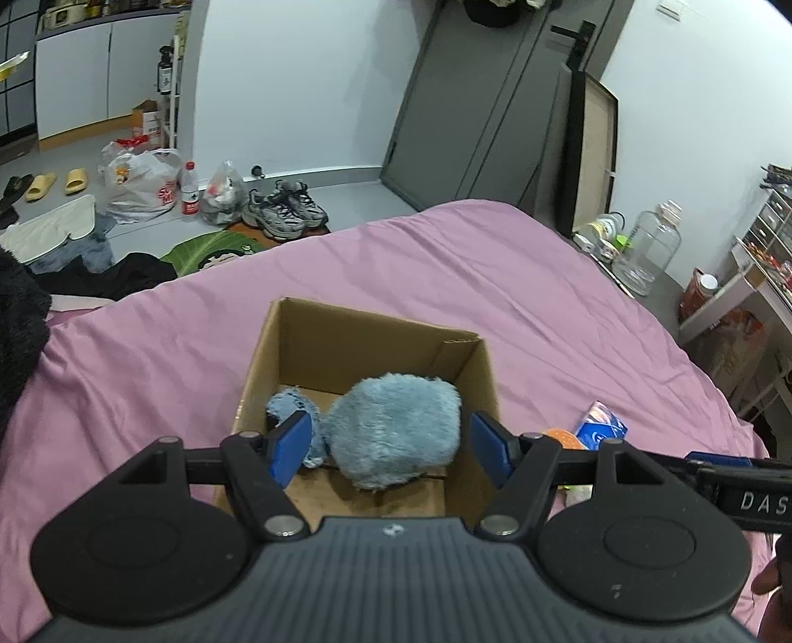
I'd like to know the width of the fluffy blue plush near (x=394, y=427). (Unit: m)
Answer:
0.09 m
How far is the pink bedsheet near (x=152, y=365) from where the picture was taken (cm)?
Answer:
27 cm
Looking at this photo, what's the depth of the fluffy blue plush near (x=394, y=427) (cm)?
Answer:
20 cm
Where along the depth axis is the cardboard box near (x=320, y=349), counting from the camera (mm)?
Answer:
269 mm
